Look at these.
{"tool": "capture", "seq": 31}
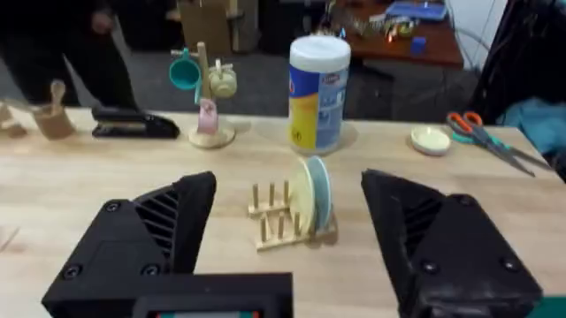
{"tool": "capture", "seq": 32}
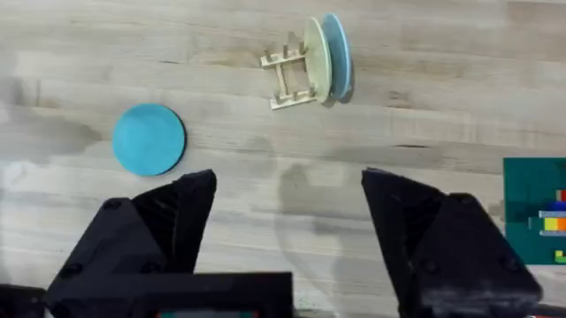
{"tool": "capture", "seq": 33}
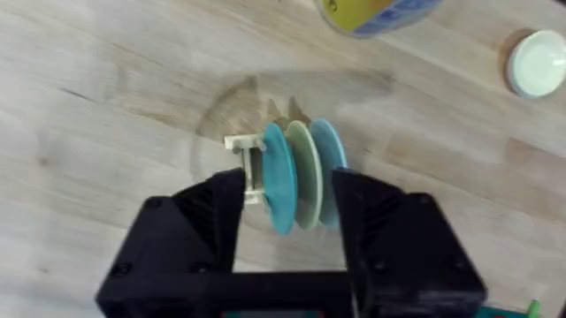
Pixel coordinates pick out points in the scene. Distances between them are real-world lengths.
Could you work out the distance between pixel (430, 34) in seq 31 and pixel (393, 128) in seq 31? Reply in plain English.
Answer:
It's about 103.7 centimeters.
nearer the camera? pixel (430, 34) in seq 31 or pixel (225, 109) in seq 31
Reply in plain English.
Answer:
Going with pixel (430, 34) in seq 31.
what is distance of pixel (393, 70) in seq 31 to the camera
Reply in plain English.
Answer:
299.6 centimeters.
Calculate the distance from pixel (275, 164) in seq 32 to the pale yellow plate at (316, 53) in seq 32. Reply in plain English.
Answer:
That's roughly 17.7 centimeters.
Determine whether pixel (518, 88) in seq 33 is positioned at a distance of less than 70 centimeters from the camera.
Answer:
yes
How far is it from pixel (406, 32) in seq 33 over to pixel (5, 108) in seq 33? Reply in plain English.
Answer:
I get 46.1 centimeters.
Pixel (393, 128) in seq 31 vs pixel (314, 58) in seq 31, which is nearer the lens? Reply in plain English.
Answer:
The closer one is pixel (314, 58) in seq 31.
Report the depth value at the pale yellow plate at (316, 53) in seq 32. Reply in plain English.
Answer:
44.5 centimeters from the camera.
